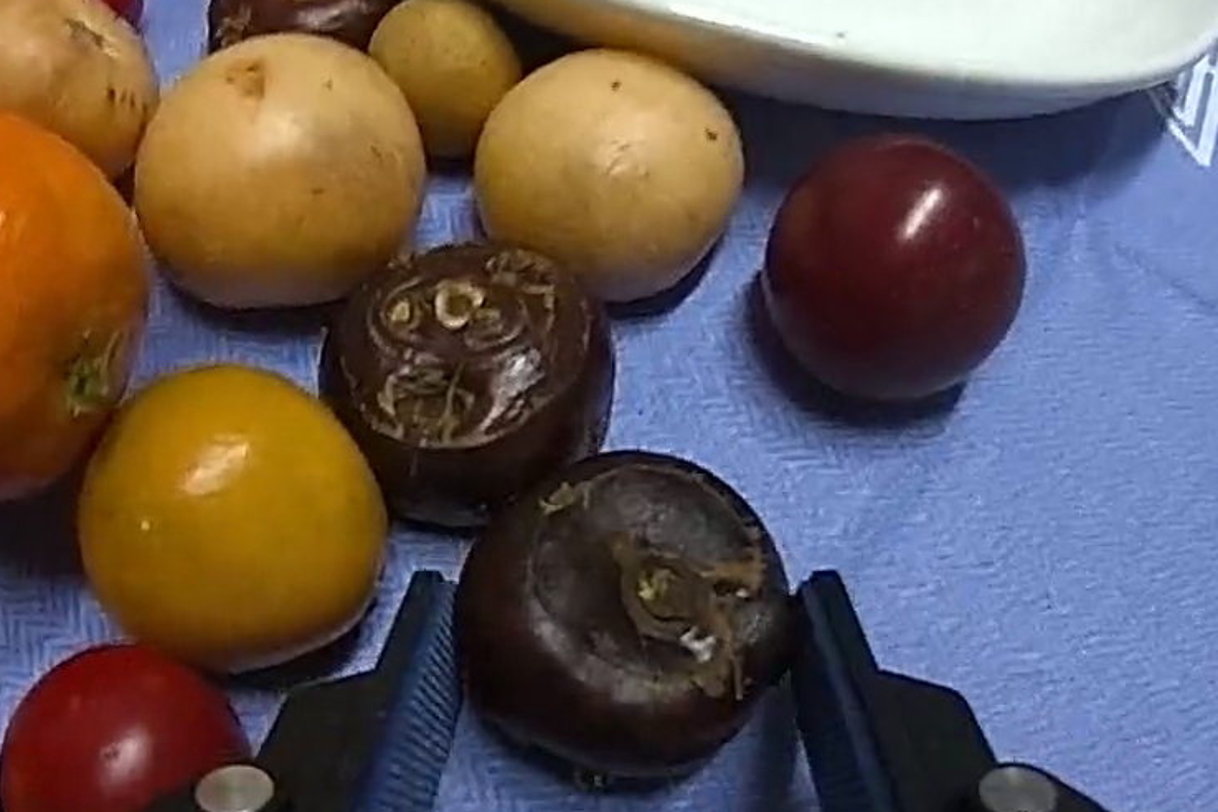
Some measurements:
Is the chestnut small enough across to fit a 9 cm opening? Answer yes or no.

yes

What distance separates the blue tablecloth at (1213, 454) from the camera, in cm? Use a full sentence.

The camera is separated from the blue tablecloth by 16.3 cm.

